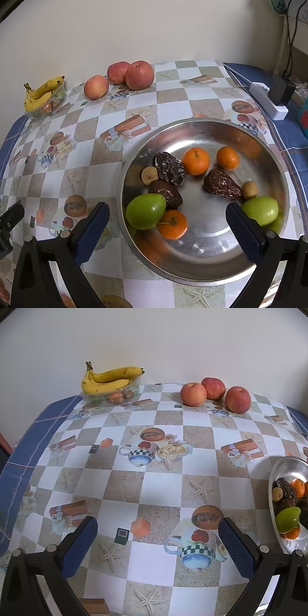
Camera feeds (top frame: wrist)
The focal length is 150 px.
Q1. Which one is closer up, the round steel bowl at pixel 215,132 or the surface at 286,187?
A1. It's the surface at 286,187.

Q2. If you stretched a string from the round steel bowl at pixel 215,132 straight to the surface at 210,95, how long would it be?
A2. roughly 12.0 centimeters

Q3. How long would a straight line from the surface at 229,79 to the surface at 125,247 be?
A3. That's roughly 46.9 centimeters.

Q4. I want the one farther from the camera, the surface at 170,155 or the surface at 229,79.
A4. The surface at 229,79 sits farther back.

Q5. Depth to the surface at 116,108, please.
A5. 32.1 centimeters from the camera.

